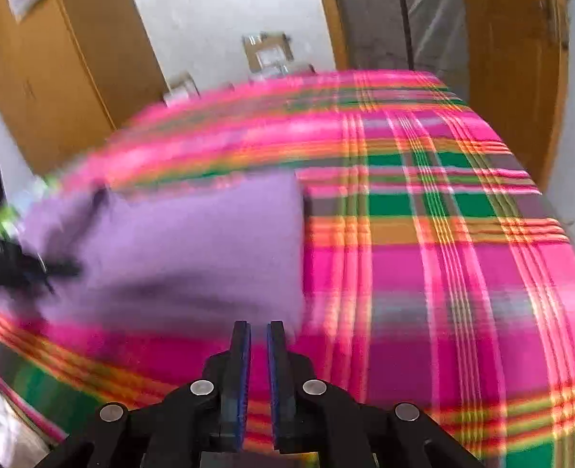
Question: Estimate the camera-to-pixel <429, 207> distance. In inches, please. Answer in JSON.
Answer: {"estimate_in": 8.5}

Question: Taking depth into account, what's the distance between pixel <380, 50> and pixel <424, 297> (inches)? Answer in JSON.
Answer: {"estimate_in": 68.8}

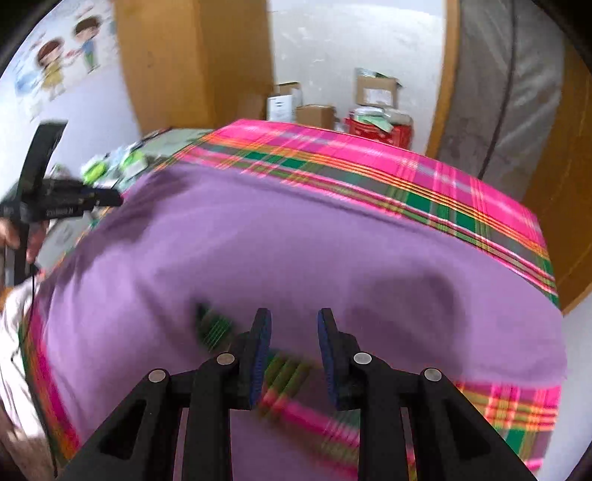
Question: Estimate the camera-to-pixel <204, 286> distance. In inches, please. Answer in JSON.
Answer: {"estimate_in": 7.8}

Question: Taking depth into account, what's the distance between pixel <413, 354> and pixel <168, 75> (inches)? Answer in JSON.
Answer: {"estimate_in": 53.4}

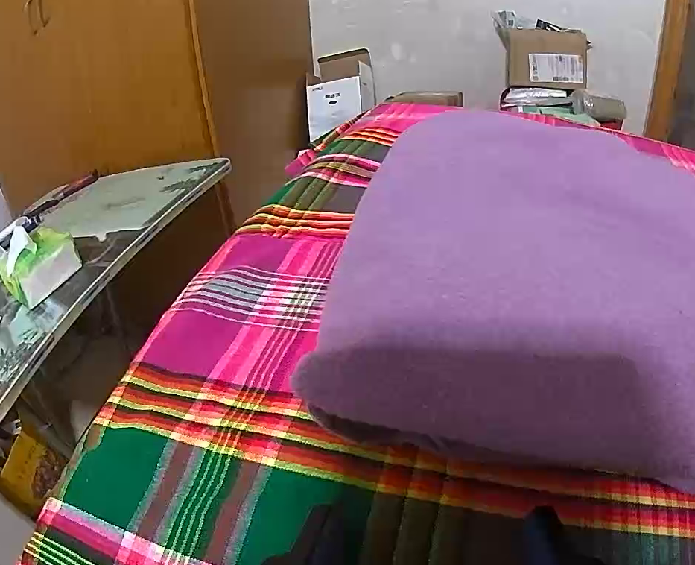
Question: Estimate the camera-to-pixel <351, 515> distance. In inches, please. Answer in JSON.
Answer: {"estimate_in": 4.6}

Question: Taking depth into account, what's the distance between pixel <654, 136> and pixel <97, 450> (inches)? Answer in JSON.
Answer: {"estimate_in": 53.4}

